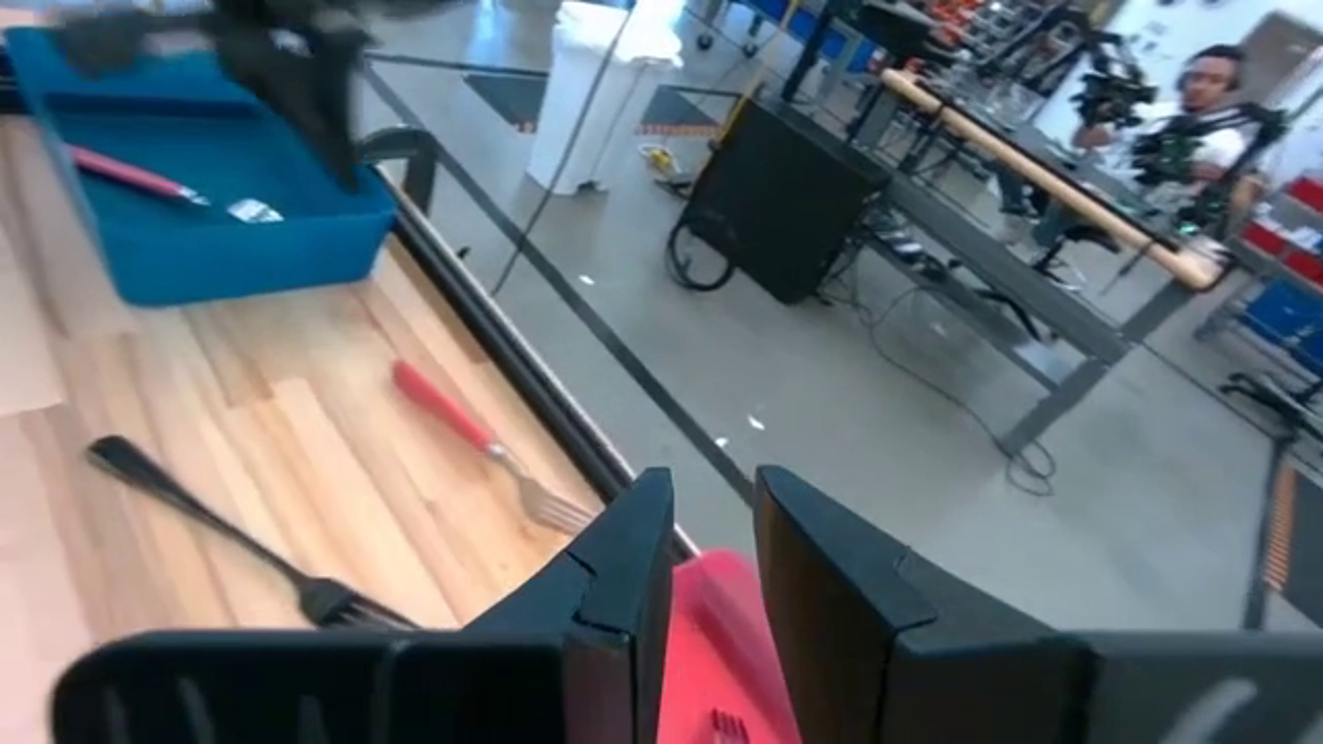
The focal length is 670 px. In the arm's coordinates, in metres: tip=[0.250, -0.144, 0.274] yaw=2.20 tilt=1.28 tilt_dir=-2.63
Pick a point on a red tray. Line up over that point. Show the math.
Red tray: pixel (712, 618)
Going straight down, the gripper lands: below the image
Error right in the image ≈ 0.131 m
Error up in the image ≈ 0.162 m
Image right, in the arm's axes = (cos(yaw), sin(yaw)) = (cos(2.20), sin(2.20)) = (-0.589, 0.808)
Image up, in the arm's axes = (-sin(yaw), cos(yaw)) = (-0.808, -0.589)
Move = error right * image right + error up * image up = 0.131 * (-0.589, 0.808) + 0.162 * (-0.808, -0.589) = (-0.208, 0.010) m
Goal = tip + move = (0.250, -0.144) + (-0.208, 0.010) = (0.042, -0.134) m
Length of the move = sqrt((-0.208)^2 + 0.010^2) = 0.208 m
Lined up to begin with (within 0.02 m)? 0.208 >= 0.02, so no
